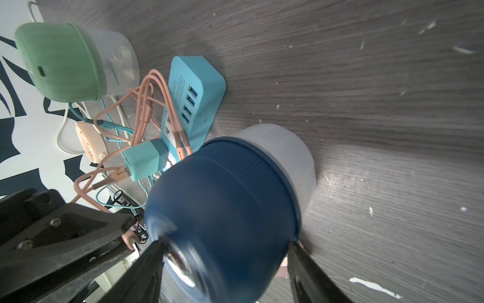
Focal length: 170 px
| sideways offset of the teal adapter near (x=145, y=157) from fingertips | 0.11 m left. |
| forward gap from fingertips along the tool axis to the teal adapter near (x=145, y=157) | 0.12 m. |
